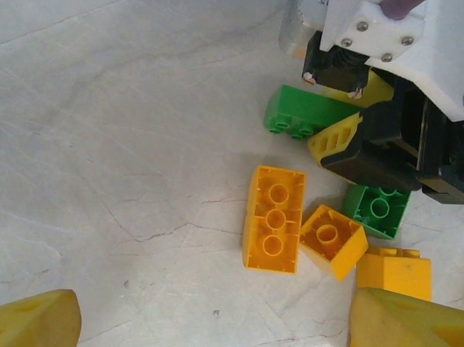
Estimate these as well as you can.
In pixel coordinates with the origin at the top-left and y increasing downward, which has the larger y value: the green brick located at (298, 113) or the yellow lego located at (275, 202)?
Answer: the yellow lego
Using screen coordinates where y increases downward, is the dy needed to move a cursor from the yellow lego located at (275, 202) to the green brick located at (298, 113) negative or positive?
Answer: negative
